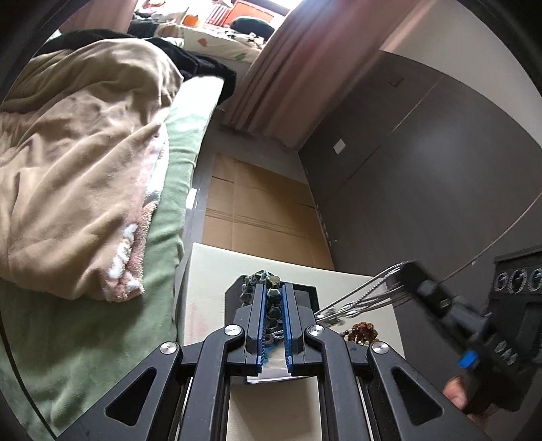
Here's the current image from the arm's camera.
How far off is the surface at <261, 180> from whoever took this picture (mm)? ~1223 mm
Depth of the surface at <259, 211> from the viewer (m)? ~1.067 m
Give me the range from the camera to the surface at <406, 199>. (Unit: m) ~0.773 m
